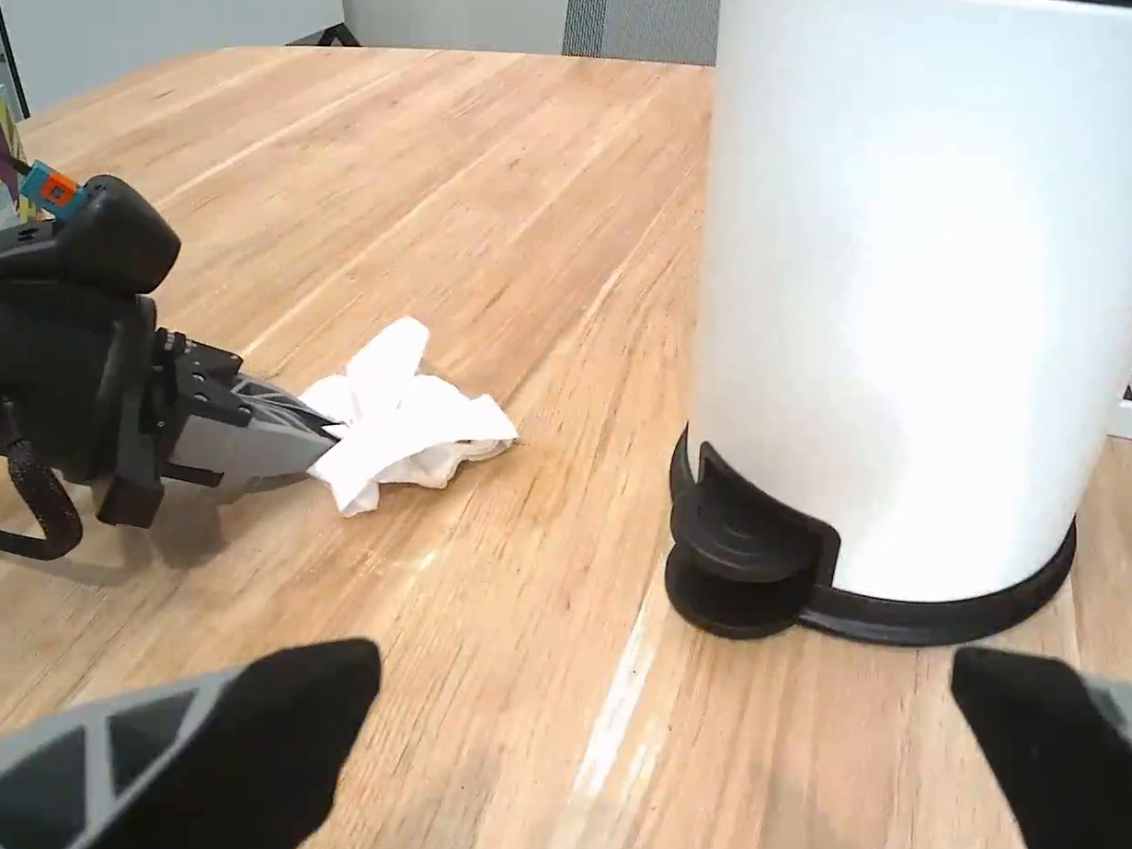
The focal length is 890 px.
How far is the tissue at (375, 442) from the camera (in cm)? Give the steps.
Physical size ≈ 7.3 cm
Opposite edges: (325, 483), (451, 384)
Apparent size = √((451 - 325)² + (483 - 384)²) = 160 px
Distance from the camera = focal length × physical size / apparent size = 890 × 7.3 / 160 = 40.6 cm
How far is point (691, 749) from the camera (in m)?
0.300
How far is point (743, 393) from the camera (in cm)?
31.9
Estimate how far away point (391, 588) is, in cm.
35.3
